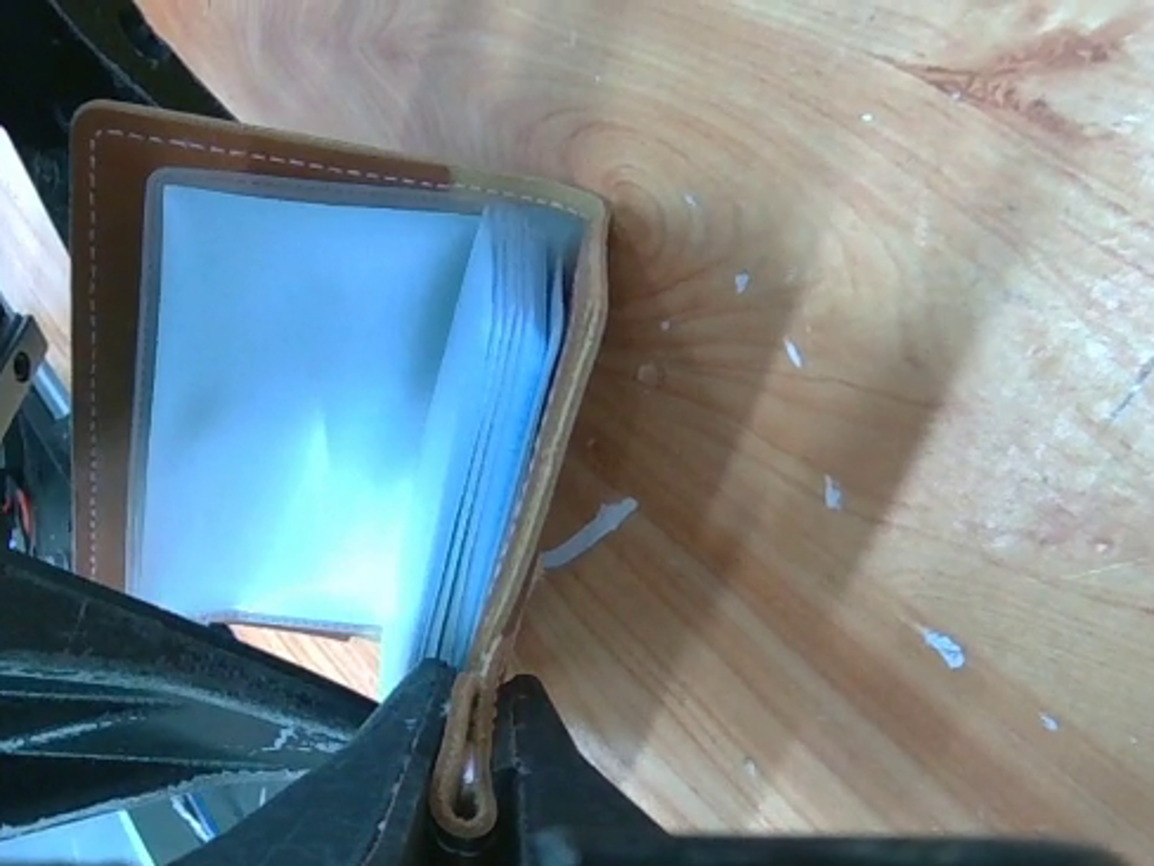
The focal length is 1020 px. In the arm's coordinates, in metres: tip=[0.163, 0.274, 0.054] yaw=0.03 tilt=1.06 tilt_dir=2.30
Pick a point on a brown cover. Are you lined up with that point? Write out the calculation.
Brown cover: pixel (133, 140)
Where the gripper would land if it went straight down: (476, 684)
Error right in the picture ≈ -0.036 m
Error up in the picture ≈ 0.079 m
Picture right, in the arm's axes = (cos(yaw), sin(yaw)) = (cos(0.03), sin(0.03)) = (1.000, 0.030)
Picture up, in the arm's axes = (-sin(yaw), cos(yaw)) = (-0.030, 1.000)
Move = error right * picture right + error up * picture up = -0.036 * (1.000, 0.030) + 0.079 * (-0.030, 1.000) = (-0.038, 0.078) m
Goal = tip + move = (0.163, 0.274) + (-0.038, 0.078) = (0.125, 0.352) m
Distance to move = sqrt((-0.038)^2 + 0.078^2) = 0.087 m
Lined up (within 0.02 m)? 0.087 >= 0.02, so no
